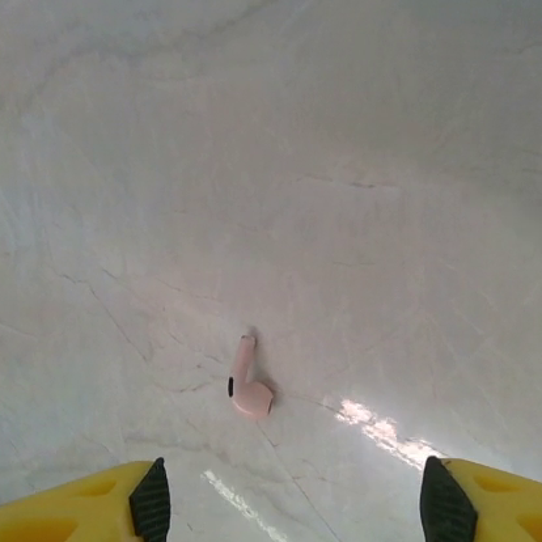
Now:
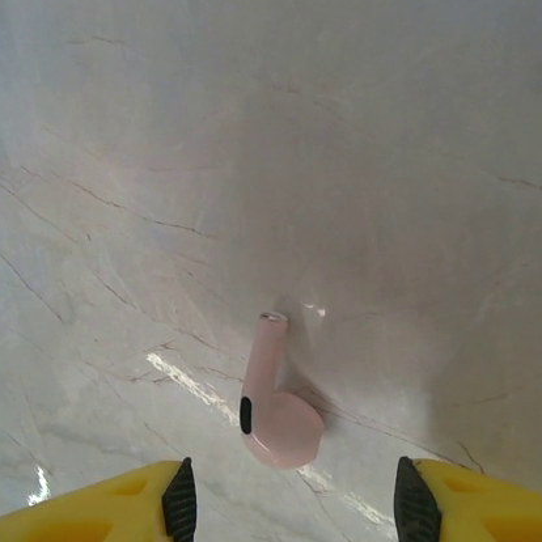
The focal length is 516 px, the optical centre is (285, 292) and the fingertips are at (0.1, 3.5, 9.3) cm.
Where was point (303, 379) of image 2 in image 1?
[264, 373]
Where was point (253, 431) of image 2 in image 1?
[234, 396]
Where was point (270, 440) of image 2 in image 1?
[243, 402]
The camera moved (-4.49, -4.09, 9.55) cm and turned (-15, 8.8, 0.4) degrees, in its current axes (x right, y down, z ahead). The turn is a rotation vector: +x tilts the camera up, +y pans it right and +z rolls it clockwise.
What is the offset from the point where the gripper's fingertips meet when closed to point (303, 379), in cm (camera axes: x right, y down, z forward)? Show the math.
In image 1: (264, 373)
Lens distortion: small
With the camera's turn undone = (264, 373) rotated by (15, -8.8, -0.4) degrees = (184, 237)
Shift in y = 237 - 379 = -142 px
Pixels from centre = 237 - 292 = -55 px
Depth = (focal length * move down - pixels from centre * move ahead) / shift = (516 * (-4.09) - (-55) * 9.55) / (-142) = (-2110.44 - (-525.25)) / (-142) = -1585.19 / (-142) = 11.2 cm
Right of the camera = (x - centre x) * depth / focal length = (303 - 285) * 11.2 / 516 = 0.4 cm
Down from the camera = (y - centre y) * depth / focal length = (379 - 292) * 11.2 / 516 = 1.9 cm
From the fingertips = (right, down, depth) - fingertips = (0.4, 1.9, 11.2) - (0.1, 3.5, 9.3) = (0.3, -1.6, 1.9) cm
Between the fingers? no
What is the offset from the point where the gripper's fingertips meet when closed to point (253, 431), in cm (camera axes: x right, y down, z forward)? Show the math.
In image 1: (234, 396)
Lens distortion: small
With the camera's turn undone = (234, 396) rotated by (15, -8.8, -0.4) degrees = (154, 261)
Shift in y = 261 - 431 = -170 px
Pixels from centre = 261 - 292 = -31 px
Depth = (focal length * move down - pixels from centre * move ahead) / shift = (516 * (-4.09) - (-31) * 9.55) / (-170) = (-2110.44 - (-296.05)) / (-170) = -1814.39 / (-170) = 10.7 cm
Right of the camera = (x - centre x) * depth / focal length = (253 - 285) * 10.7 / 516 = -0.7 cm
Down from the camera = (y - centre y) * depth / focal length = (431 - 292) * 10.7 / 516 = 2.9 cm
From the fingertips = (right, down, depth) - fingertips = (-0.7, 2.9, 10.7) - (0.1, 3.5, 9.3) = (-0.8, -0.6, 1.4) cm
Between the fingers? maybe
